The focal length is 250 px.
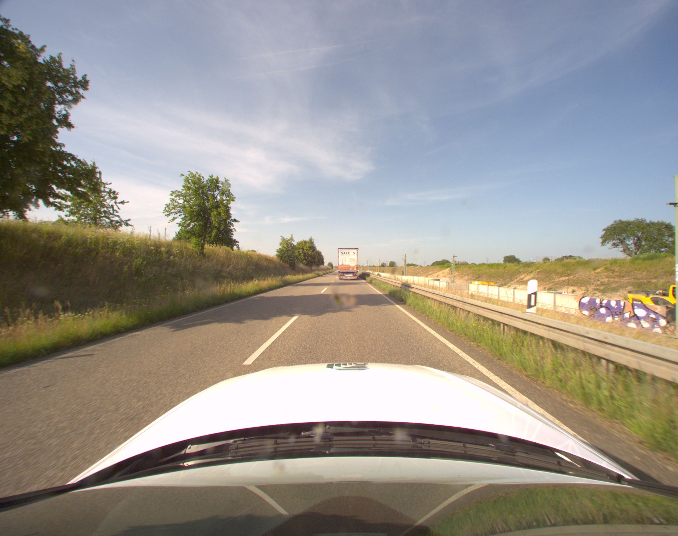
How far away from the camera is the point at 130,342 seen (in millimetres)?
5380

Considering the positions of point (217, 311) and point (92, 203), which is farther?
point (92, 203)

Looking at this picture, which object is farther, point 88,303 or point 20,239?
point 20,239

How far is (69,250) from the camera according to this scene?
1067 cm

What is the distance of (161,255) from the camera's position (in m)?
15.7

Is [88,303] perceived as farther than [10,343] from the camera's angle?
Yes

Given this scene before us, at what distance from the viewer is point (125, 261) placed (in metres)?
12.4

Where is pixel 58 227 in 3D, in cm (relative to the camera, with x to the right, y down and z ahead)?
(-1265, -170, 1126)

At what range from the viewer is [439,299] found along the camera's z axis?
7.92 meters

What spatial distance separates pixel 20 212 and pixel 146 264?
617 centimetres

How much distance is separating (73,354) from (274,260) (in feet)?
125

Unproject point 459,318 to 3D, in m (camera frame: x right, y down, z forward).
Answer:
(2.92, 1.30, 6.41)

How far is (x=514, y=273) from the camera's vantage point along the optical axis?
208 feet

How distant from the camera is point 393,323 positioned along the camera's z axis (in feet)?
22.9

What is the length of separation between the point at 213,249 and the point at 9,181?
1783cm

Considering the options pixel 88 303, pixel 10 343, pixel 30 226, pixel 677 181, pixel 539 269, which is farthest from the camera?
pixel 539 269

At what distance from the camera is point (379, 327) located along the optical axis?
6544 millimetres

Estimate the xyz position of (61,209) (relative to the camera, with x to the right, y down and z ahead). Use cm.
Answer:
(-1095, -220, 986)

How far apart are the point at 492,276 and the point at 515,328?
7513 cm

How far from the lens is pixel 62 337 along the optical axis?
198 inches

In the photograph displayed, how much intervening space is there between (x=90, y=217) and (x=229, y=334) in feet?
123

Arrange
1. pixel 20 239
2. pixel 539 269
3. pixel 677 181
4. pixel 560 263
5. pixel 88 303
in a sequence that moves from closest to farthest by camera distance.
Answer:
pixel 88 303 → pixel 20 239 → pixel 677 181 → pixel 560 263 → pixel 539 269

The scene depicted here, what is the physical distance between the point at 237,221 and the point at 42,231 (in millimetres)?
11754
